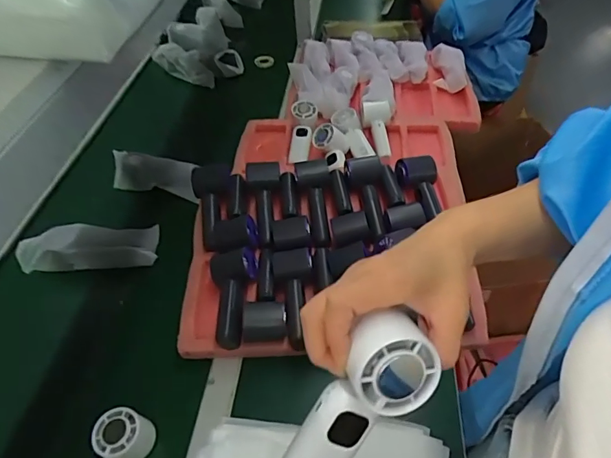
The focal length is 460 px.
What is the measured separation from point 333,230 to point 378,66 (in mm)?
564

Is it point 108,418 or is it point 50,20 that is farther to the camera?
point 108,418

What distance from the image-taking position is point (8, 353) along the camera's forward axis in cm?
73.8

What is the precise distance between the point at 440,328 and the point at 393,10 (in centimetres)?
146.4

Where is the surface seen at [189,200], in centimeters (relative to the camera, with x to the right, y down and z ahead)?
(-21.7, -5.5, 89.4)

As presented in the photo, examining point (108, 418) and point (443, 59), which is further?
point (443, 59)

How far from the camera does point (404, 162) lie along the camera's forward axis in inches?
30.13

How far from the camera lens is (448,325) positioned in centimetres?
29.2

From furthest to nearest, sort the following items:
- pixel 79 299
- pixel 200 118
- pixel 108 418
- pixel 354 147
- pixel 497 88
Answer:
pixel 497 88, pixel 200 118, pixel 354 147, pixel 79 299, pixel 108 418

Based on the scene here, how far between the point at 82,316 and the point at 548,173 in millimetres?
729

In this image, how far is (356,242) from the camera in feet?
2.256

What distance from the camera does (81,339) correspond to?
0.763m

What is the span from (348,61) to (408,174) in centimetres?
51.3

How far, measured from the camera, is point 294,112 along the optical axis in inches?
36.74

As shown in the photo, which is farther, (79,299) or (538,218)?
(79,299)

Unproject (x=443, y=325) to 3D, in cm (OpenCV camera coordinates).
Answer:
(8.9, 6.2, 29.2)

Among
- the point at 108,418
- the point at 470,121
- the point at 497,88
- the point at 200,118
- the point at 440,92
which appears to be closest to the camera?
the point at 108,418

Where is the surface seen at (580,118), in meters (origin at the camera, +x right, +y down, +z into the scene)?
(0.230, -0.092, 0.367)

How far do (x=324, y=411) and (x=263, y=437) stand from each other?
31.3 centimetres

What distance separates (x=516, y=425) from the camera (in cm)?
38.6

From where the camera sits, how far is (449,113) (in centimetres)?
103.1

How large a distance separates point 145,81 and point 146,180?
35.9cm

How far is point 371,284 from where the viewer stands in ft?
0.924
